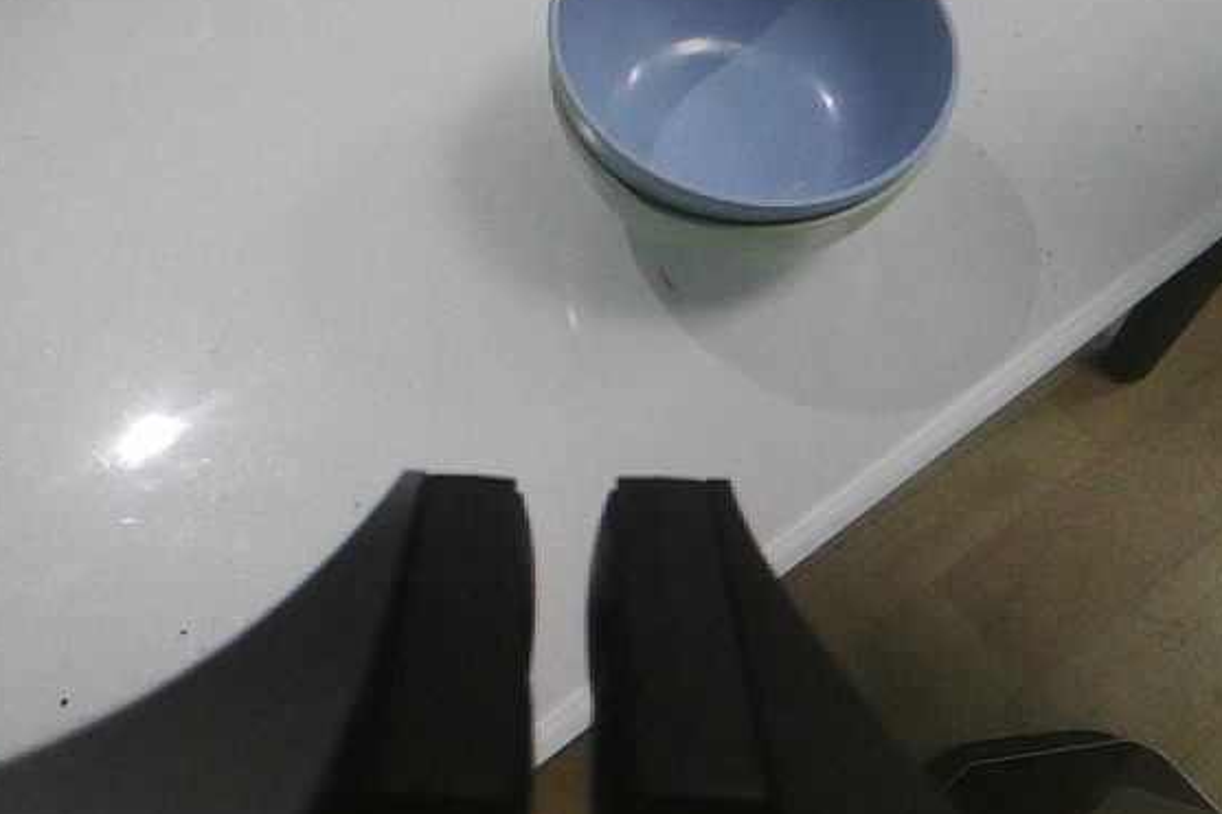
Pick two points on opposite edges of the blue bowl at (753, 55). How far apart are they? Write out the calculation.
Physical size ~ 13.1 cm
Opposite edges: (551, 53), (955, 53)
Apparent size = 955 - 551 = 404 px
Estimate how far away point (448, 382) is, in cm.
37.1
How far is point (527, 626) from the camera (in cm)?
8.9
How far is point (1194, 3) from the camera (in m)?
0.44
